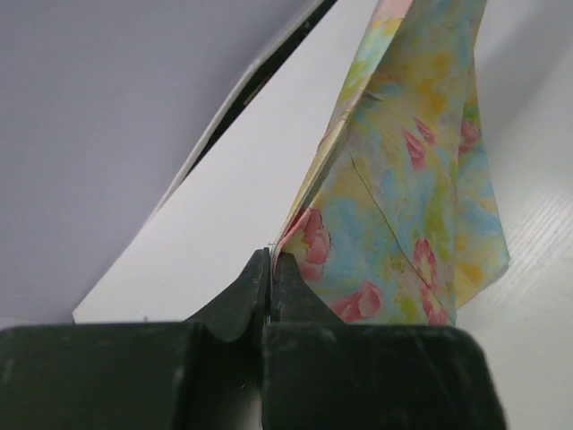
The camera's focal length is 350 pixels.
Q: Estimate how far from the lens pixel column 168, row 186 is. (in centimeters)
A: 68.9 cm
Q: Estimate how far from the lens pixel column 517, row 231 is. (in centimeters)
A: 35.7 cm
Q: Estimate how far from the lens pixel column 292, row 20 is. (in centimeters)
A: 70.0 cm
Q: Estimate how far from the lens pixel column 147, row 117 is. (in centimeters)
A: 59.9 cm
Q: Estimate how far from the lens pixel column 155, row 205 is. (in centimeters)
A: 69.1 cm
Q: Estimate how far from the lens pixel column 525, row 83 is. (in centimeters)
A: 41.6 cm
